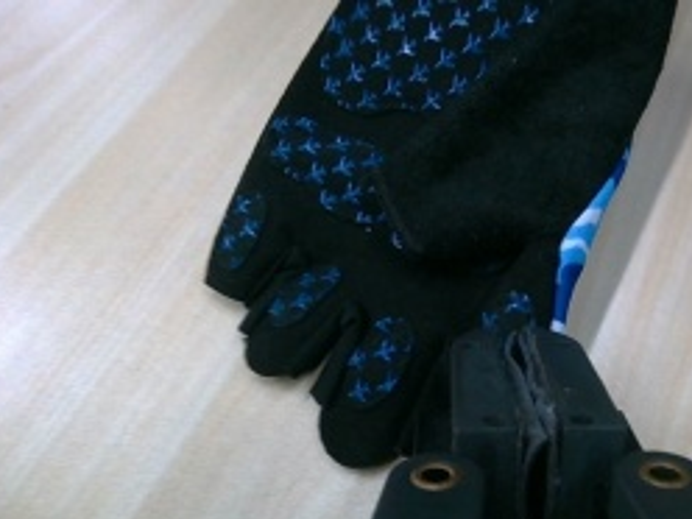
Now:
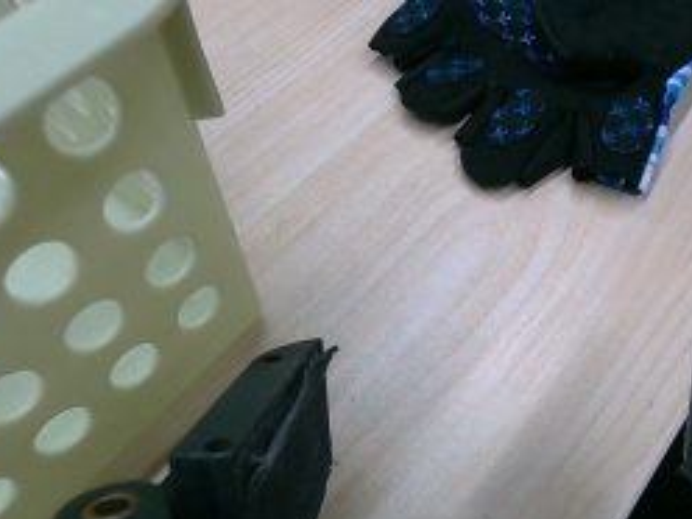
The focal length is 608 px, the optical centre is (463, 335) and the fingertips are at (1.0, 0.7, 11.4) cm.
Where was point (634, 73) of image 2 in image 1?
[516, 247]
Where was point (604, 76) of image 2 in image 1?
[485, 258]
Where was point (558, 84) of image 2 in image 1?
[434, 279]
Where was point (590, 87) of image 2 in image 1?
[476, 274]
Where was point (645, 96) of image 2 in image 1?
[524, 288]
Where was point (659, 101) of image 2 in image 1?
[551, 285]
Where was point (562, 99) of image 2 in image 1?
[436, 318]
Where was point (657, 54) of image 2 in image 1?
[542, 204]
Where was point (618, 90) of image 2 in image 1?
[504, 275]
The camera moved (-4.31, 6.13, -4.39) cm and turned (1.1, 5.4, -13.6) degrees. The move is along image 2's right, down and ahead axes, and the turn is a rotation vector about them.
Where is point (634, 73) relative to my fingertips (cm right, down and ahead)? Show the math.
Match in image 1: (516, 247)
Lens distortion: small
With the camera's turn undone = (516, 247) rotated by (-1.1, -5.4, 13.6) degrees = (477, 267)
Parallax in y = 267 - 73 = 194 px
Pixels from centre = 267 - 335 = -68 px
Depth = (focal length * move down - pixels from centre * move ahead) / parallax = (608 * 6.13 - (-68) * (-4.39)) / 194 = (3727.04 - 298.52) / 194 = 3428.52 / 194 = 17.7 cm
Right of the camera = (x - centre x) * depth / focal length = (634 - 463) * 17.7 / 608 = 5.0 cm
Down from the camera = (y - centre y) * depth / focal length = (73 - 335) * 17.7 / 608 = -7.6 cm
Offset = (right, down, depth) - fingertips = (5.0, -7.6, 17.7) - (1.0, 0.7, 11.4) = (4.0, -8.3, 6.3) cm
Would closing now pinch that exact spot? no
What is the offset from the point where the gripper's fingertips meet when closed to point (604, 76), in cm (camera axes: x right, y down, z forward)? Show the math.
Match in image 1: (485, 258)
Lens distortion: small
With the camera's turn undone = (485, 258) rotated by (-1.1, -5.4, 13.6) degrees = (444, 270)
Parallax in y = 270 - 76 = 194 px
Pixels from centre = 270 - 335 = -65 px
Depth = (focal length * move down - pixels from centre * move ahead) / parallax = (608 * 6.13 - (-65) * (-4.39)) / 194 = (3727.04 - 285.35) / 194 = 3441.69 / 194 = 17.7 cm
Right of the camera = (x - centre x) * depth / focal length = (604 - 463) * 17.7 / 608 = 4.1 cm
Down from the camera = (y - centre y) * depth / focal length = (76 - 335) * 17.7 / 608 = -7.5 cm
Offset = (right, down, depth) - fingertips = (4.1, -7.5, 17.7) - (1.0, 0.7, 11.4) = (3.1, -8.2, 6.3) cm
Would closing now pinch that exact spot? no
